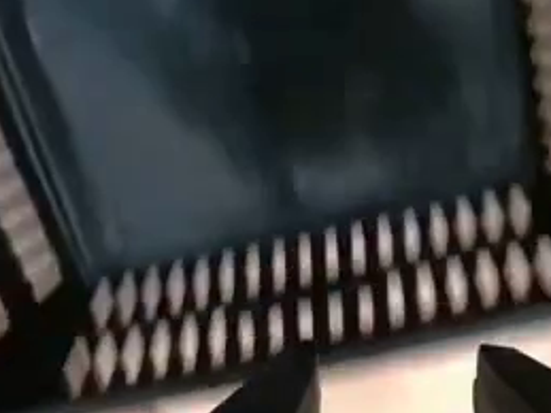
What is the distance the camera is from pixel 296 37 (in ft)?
0.595

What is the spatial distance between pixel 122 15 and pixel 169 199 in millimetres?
49

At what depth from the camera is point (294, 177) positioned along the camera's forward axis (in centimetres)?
19.3

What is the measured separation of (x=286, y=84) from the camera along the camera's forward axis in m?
0.185

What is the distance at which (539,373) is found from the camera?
8.9cm

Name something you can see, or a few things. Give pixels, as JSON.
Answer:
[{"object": "black mesh basket", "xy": [281, 94]}]

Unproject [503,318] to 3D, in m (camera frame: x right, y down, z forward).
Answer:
(0.050, 0.025, 0.147)

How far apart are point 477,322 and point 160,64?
0.104 m

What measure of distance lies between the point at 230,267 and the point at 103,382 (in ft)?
0.155

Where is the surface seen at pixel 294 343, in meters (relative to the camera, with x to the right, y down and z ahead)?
(0.005, 0.032, 0.162)

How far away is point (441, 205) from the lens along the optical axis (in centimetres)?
19.0

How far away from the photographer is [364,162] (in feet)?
0.622

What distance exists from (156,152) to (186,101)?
17mm

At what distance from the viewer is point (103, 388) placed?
0.545 feet

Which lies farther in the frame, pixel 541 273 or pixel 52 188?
pixel 52 188

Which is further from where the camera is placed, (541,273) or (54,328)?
(54,328)

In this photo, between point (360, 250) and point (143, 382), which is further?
point (360, 250)

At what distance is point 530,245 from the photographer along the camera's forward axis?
0.167 m
